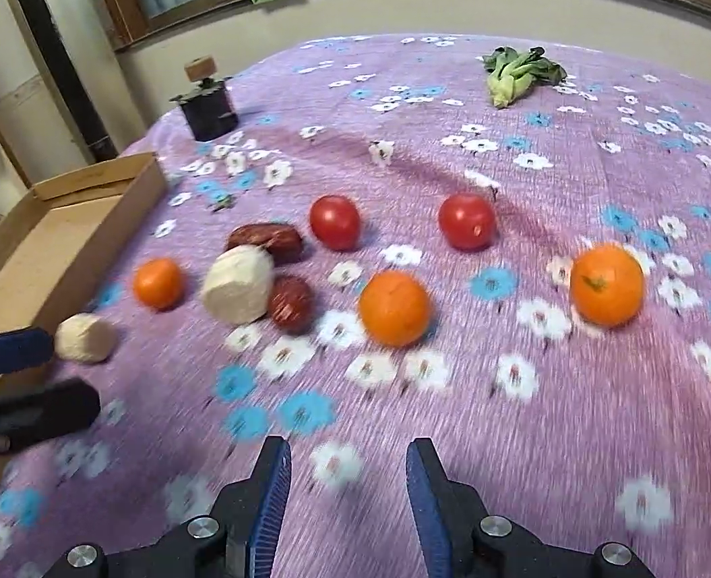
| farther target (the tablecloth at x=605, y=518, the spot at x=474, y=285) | The spot at x=474, y=285. |
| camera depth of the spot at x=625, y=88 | 14.7 inches. |
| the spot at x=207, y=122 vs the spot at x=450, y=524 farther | The spot at x=207, y=122. |
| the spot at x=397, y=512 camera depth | 5.2 inches. |
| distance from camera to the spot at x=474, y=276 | 8.0 inches. |
